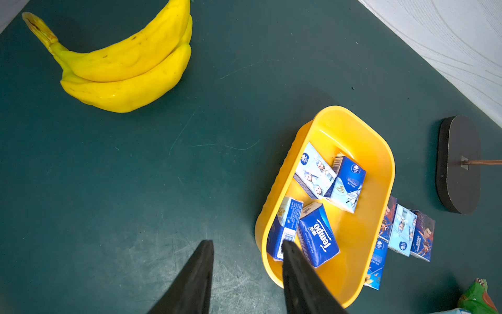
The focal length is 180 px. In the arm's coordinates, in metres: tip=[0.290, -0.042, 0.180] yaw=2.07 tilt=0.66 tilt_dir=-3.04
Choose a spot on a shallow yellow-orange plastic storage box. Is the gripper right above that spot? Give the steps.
Shallow yellow-orange plastic storage box: pixel (337, 132)
Spot straight below the gripper: (215, 206)
Offset right in the image: about 0.207 m
Offset up in the image: about 0.113 m
Image right, in the arm's axes = (cos(yaw), sin(yaw)) = (cos(2.07), sin(2.07)) = (-0.479, 0.878)
Image up, in the arm's axes = (-sin(yaw), cos(yaw)) = (-0.878, -0.479)
Move = offset right * image right + offset up * image up = 0.207 * (-0.479, 0.878) + 0.113 * (-0.878, -0.479) = (-0.198, 0.128) m
New position = tip + move = (0.290, -0.042) + (-0.198, 0.128) = (0.092, 0.086) m
Length of the move = sqrt((-0.198)^2 + 0.128^2) = 0.236 m
Lined up (within 0.02 m)? 0.236 >= 0.02, so no
